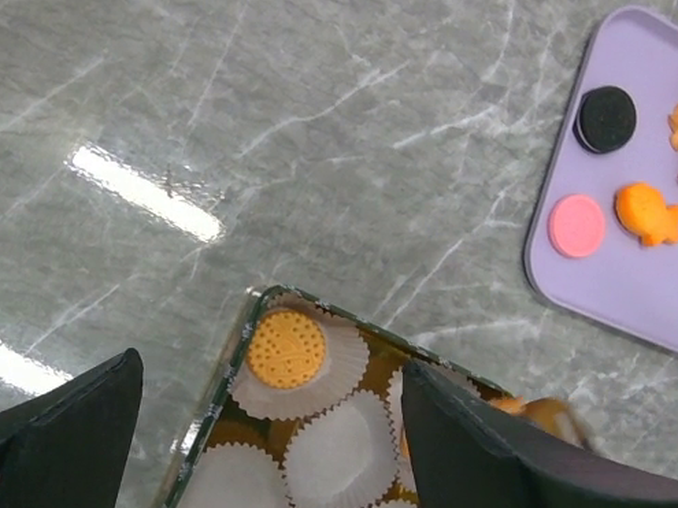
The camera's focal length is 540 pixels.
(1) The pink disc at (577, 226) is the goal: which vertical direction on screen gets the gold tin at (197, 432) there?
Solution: Up.
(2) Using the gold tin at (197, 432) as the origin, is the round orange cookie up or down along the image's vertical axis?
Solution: Up.
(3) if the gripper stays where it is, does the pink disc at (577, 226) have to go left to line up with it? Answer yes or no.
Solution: Yes.
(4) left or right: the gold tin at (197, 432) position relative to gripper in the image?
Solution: Left.
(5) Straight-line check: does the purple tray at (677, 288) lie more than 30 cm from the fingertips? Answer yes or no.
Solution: Yes.
